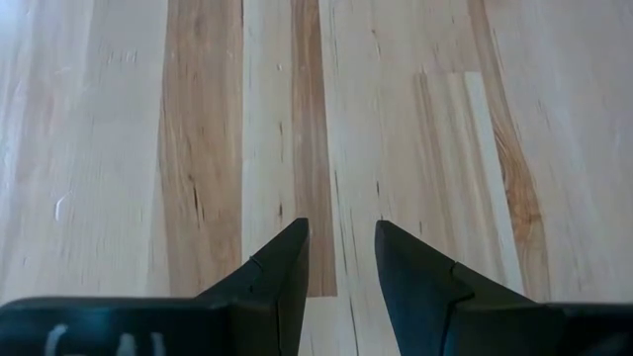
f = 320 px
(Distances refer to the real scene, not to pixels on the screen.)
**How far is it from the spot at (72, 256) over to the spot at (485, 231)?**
I get 0.199 meters.

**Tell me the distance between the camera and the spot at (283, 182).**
Close to 0.161 meters.

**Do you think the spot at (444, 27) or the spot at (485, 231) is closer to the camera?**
That's the spot at (485, 231).

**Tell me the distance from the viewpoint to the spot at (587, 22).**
0.187 meters or so.

